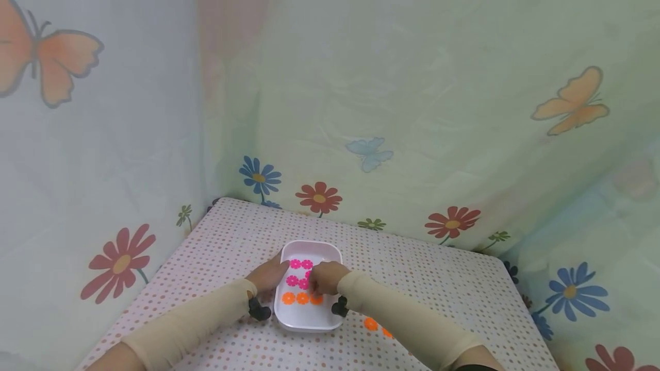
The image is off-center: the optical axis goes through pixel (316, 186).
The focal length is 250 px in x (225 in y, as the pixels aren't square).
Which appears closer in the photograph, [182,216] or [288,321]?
[288,321]

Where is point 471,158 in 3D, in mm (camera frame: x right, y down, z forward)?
(391, -78, 618)

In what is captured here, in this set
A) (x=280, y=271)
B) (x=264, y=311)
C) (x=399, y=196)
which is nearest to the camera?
(x=264, y=311)

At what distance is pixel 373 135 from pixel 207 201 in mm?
601

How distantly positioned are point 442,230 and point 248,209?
25.86 inches

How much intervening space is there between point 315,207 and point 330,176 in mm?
162

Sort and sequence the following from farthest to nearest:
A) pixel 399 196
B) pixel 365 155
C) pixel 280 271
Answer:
1. pixel 399 196
2. pixel 365 155
3. pixel 280 271

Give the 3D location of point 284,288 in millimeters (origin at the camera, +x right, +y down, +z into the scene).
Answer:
(-85, 299, 645)

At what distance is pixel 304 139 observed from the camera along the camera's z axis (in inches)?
25.99

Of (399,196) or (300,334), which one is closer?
(300,334)

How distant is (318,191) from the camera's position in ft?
2.58

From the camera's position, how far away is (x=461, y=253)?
0.83 metres

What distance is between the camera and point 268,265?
1.981 feet

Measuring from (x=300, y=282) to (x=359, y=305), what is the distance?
0.765 feet

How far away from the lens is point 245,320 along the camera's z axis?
55.9cm

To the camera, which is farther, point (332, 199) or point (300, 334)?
point (332, 199)

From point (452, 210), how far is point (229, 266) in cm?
67.5

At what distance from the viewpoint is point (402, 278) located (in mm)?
715

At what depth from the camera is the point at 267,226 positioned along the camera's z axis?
2.656ft

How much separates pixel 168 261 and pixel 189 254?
2.07 inches

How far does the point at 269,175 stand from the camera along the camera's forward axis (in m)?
0.77

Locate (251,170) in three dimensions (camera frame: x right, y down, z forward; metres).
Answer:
(-0.212, -0.056, 0.795)

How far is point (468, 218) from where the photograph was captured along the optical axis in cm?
74.8
